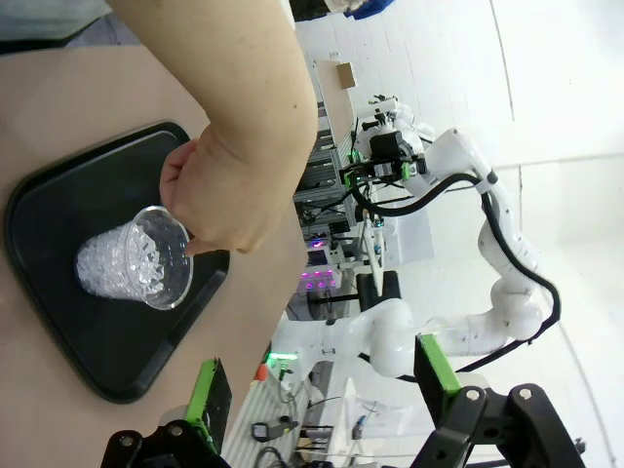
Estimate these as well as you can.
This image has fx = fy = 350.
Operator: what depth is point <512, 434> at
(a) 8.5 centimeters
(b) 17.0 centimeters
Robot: a
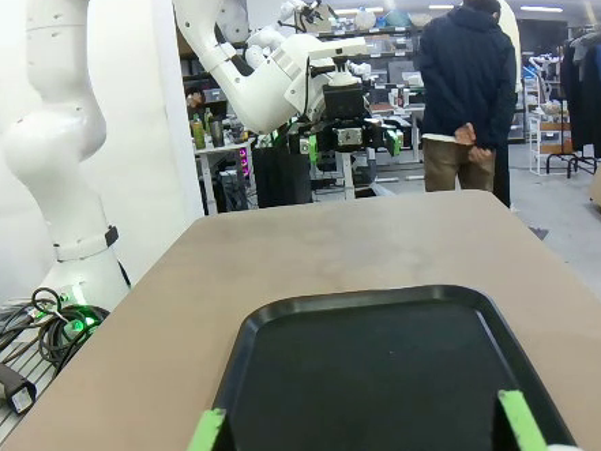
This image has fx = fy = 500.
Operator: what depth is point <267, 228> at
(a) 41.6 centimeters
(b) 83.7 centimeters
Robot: b
